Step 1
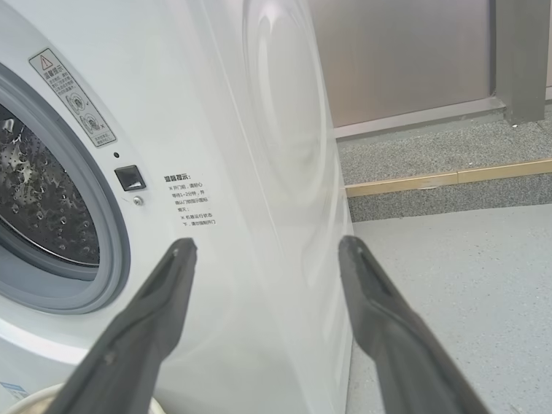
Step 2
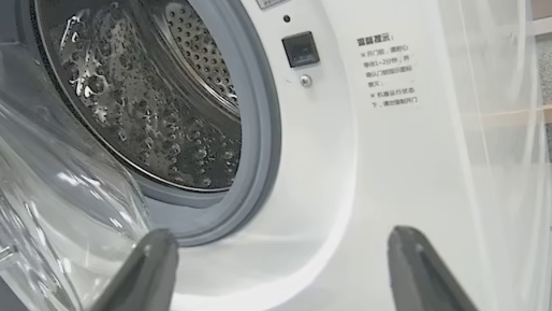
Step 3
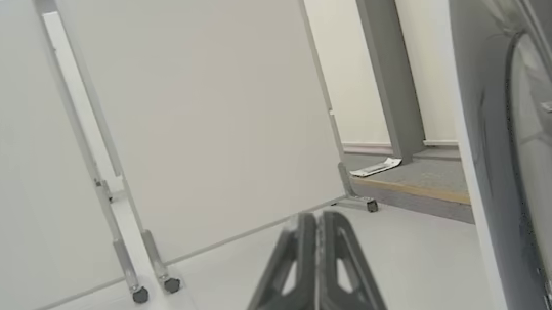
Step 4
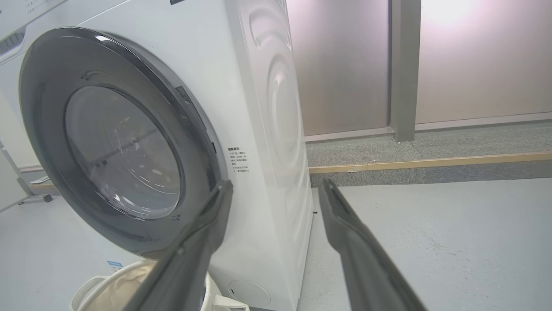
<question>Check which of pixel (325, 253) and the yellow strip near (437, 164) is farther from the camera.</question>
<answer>The yellow strip near (437, 164)</answer>
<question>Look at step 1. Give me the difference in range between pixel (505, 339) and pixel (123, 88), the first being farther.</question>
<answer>Around 36.6 centimetres</answer>
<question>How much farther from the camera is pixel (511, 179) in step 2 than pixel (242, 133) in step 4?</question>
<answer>11.0 centimetres</answer>
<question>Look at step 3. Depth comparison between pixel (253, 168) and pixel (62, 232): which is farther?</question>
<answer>Pixel (253, 168)</answer>
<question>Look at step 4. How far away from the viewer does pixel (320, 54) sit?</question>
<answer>Around 111.1 centimetres</answer>
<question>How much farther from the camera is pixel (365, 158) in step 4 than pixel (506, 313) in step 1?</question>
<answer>38.2 centimetres</answer>
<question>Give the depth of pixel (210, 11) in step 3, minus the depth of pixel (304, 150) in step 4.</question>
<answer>127.6 centimetres</answer>
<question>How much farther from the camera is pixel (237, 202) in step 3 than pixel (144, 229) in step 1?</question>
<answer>185.9 centimetres</answer>
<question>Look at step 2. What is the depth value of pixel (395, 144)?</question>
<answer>Around 34.7 centimetres</answer>
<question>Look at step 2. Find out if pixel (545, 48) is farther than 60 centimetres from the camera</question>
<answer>Yes</answer>
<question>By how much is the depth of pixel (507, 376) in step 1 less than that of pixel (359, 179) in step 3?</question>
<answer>172.8 centimetres</answer>
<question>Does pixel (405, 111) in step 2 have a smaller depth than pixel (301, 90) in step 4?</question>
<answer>Yes</answer>
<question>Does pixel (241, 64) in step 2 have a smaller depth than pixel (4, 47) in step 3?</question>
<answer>Yes</answer>
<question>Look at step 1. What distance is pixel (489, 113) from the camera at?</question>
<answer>Around 103.5 centimetres</answer>
